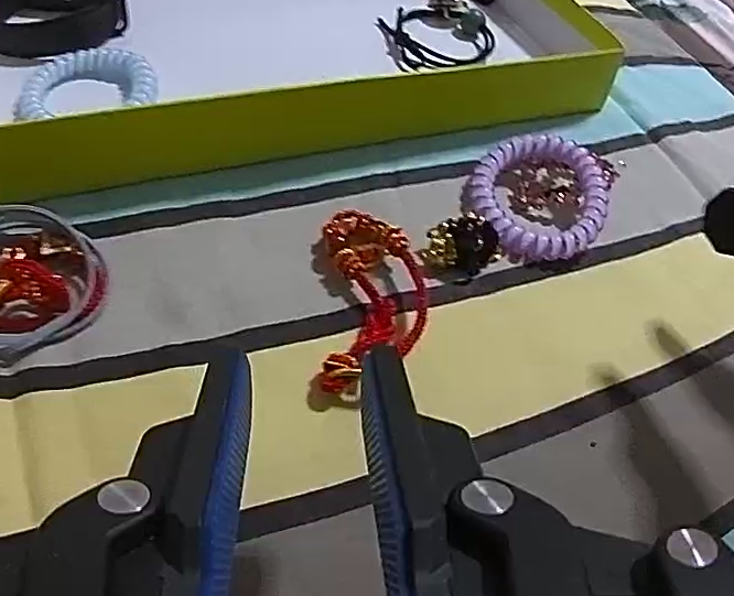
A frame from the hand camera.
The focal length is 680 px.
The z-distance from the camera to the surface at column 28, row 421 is 16 centimetres.
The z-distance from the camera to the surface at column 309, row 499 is 16 centimetres.
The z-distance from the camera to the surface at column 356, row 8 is 31 centimetres.
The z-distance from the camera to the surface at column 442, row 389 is 19 centimetres.
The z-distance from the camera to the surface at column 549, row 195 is 24 centimetres.
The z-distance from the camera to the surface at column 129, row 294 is 19 centimetres.
